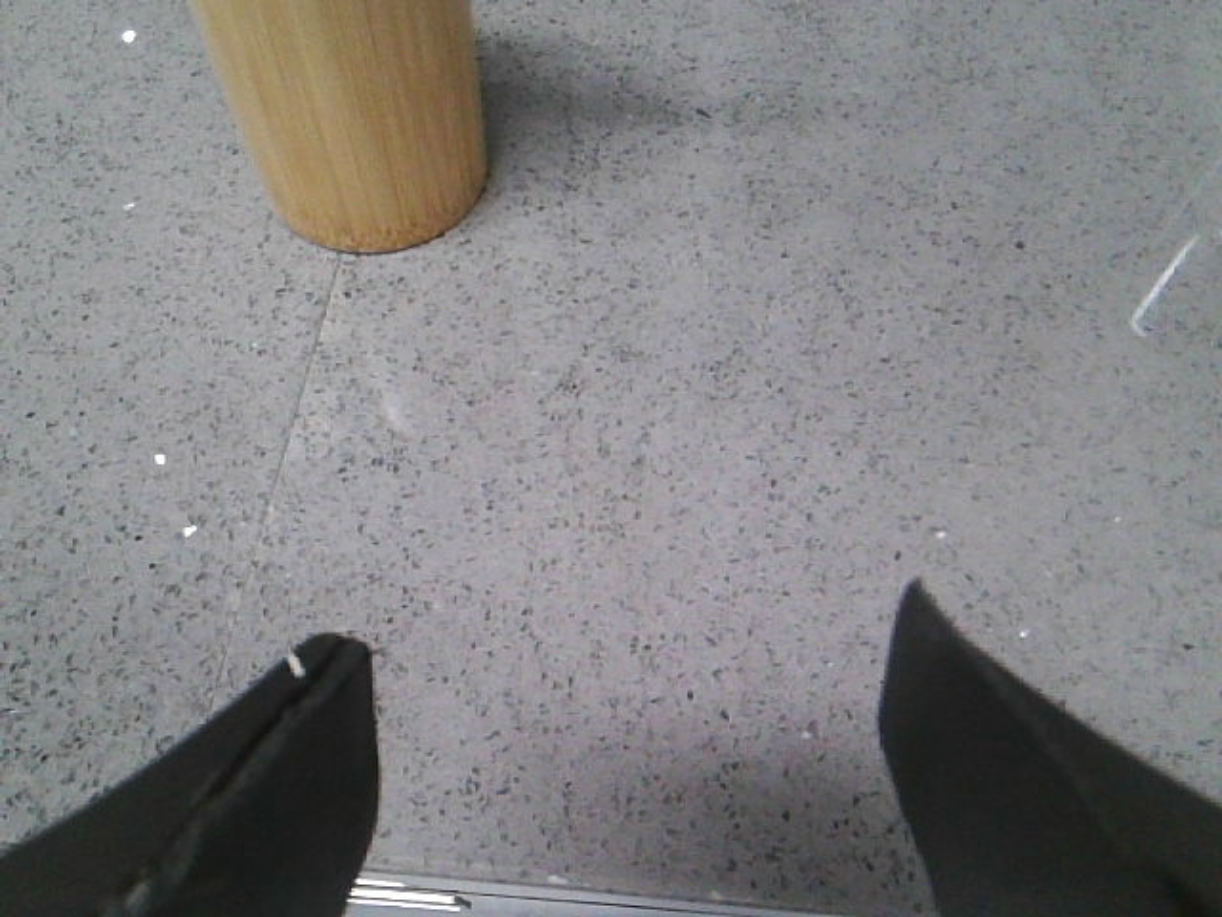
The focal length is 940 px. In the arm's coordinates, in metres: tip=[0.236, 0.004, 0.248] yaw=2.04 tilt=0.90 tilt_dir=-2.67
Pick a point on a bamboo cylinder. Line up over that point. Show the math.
Bamboo cylinder: pixel (354, 94)
Where the gripper would land: (633, 855)
Offset right in the image ≈ -0.074 m
Offset up in the image ≈ 0.195 m
Image right, in the arm's axes = (cos(yaw), sin(yaw)) = (cos(2.04), sin(2.04)) = (-0.452, 0.892)
Image up, in the arm's axes = (-sin(yaw), cos(yaw)) = (-0.892, -0.452)
Move = offset right × image right + offset up × image up = -0.074 × (-0.452, 0.892) + 0.195 × (-0.892, -0.452) = (-0.140, -0.154) m
New position = tip + move = (0.236, 0.004) + (-0.140, -0.154) = (0.096, -0.150) m
Length of the move = √((-0.140)² + (-0.154)²) = 0.208 m
Already lined up (within 0.02 m)? 0.208 ≥ 0.02, so no
